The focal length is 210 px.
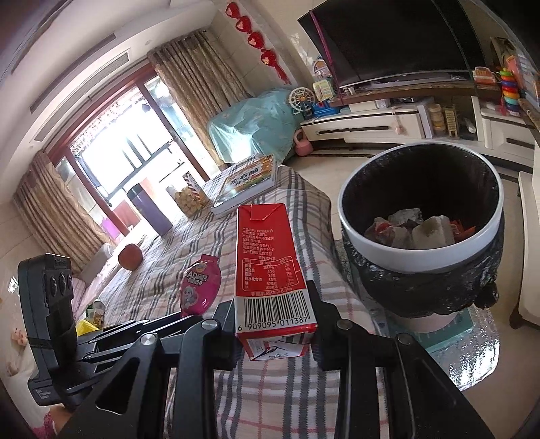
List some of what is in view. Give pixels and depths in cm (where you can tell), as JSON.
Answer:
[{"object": "red milk carton", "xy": [270, 260], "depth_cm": 9.7}, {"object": "bin", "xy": [422, 250]}]

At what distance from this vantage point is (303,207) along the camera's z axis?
0.930 feet

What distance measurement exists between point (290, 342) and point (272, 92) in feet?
7.552

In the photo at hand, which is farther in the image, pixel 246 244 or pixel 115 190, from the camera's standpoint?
pixel 115 190

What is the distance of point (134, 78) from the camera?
1.647 m

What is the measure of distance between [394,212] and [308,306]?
0.878 ft

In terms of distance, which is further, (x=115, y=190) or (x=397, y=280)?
(x=115, y=190)

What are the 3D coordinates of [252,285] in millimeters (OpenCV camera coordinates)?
(-9, 23, 87)

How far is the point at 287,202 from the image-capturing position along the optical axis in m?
0.310

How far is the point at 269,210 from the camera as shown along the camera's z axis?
124mm

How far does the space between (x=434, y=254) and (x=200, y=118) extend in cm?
273.6

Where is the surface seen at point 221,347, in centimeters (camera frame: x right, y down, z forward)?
(-2.0, 4.4, 6.7)

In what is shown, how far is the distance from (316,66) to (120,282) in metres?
2.082

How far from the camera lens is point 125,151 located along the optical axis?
9.680 feet

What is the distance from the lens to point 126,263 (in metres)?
0.544

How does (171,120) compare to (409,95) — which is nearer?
(409,95)

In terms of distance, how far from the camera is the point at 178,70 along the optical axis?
181.3 cm

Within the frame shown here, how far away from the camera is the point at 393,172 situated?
0.255 m
